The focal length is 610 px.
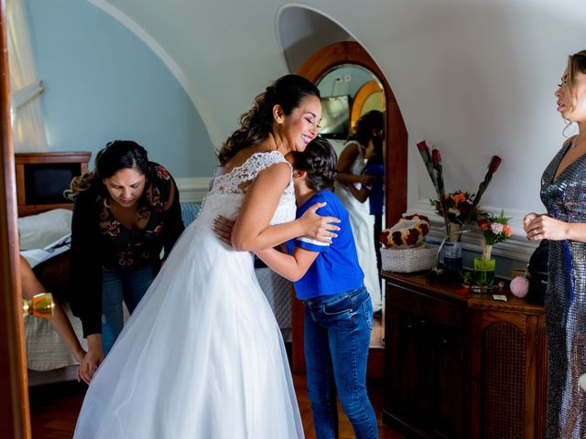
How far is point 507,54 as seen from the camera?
229 centimetres

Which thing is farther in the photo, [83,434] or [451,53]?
[451,53]

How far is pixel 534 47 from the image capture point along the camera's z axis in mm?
2188

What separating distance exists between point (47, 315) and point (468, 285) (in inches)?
73.5

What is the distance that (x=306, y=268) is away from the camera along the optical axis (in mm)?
1950

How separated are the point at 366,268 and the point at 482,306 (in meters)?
1.19

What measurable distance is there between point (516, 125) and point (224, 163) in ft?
4.06

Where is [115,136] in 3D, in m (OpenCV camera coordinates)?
(-1.48, -0.69, 5.09)

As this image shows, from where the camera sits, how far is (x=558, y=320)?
1.93 metres

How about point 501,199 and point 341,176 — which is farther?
point 341,176

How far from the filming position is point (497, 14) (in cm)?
220

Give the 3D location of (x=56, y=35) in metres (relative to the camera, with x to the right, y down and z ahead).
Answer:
(-1.90, -1.48, 4.90)

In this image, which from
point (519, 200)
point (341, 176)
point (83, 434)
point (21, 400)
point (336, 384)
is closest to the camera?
point (21, 400)

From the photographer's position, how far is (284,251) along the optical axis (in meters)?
2.23

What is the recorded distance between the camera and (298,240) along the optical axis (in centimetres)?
193

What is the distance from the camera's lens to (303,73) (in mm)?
3523

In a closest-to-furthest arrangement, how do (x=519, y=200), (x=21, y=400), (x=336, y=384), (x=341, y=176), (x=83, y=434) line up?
(x=21, y=400)
(x=83, y=434)
(x=336, y=384)
(x=519, y=200)
(x=341, y=176)

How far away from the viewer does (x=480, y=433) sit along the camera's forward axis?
241 centimetres

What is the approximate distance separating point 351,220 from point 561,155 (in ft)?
5.28

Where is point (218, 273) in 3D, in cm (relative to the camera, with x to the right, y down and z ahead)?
(-22, 16, 177)

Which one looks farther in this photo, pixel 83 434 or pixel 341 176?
pixel 341 176

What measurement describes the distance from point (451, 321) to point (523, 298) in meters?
0.31

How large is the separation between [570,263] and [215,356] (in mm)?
1119
